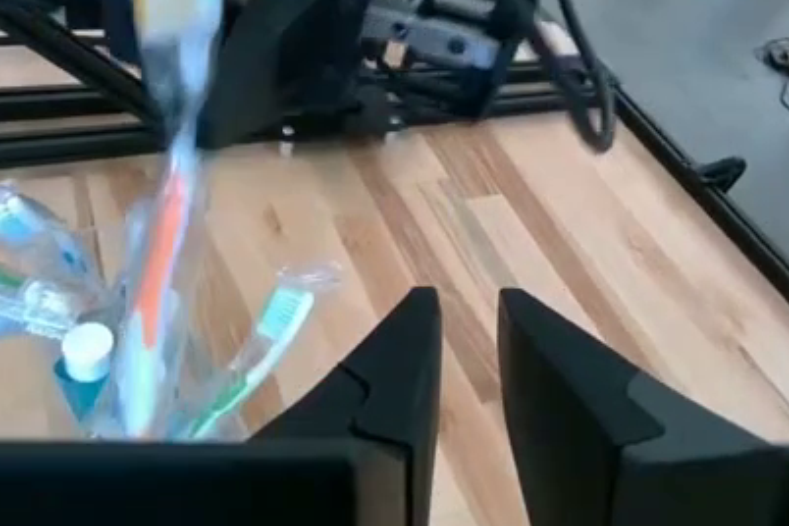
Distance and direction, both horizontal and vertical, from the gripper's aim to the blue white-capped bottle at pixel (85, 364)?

left 165 millimetres, down 122 millimetres

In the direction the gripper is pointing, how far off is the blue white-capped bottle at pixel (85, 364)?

approx. 160 millimetres

